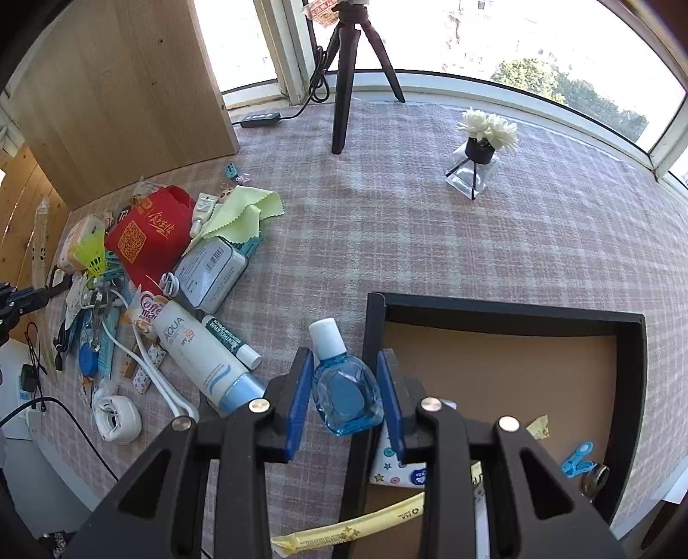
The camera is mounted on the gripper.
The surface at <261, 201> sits 0.262m from the camera.
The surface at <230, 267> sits 0.222m from the camera.
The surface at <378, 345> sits 0.175m from the camera.
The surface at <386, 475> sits 0.159m from the camera.
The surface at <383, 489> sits 0.177m from the camera.
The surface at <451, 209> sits 0.257m from the camera.
